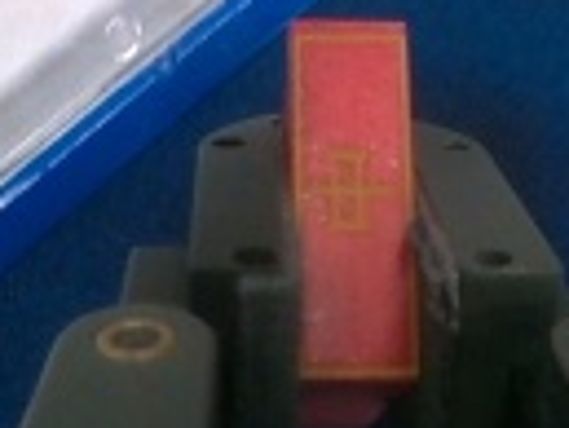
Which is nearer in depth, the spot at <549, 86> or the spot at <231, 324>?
the spot at <231, 324>

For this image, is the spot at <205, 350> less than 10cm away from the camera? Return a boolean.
true

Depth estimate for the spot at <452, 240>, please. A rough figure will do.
9cm

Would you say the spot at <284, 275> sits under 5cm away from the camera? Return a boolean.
false

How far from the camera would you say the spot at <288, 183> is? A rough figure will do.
10cm

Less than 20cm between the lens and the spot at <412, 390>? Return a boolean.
true

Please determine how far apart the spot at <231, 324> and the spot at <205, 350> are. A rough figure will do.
1cm

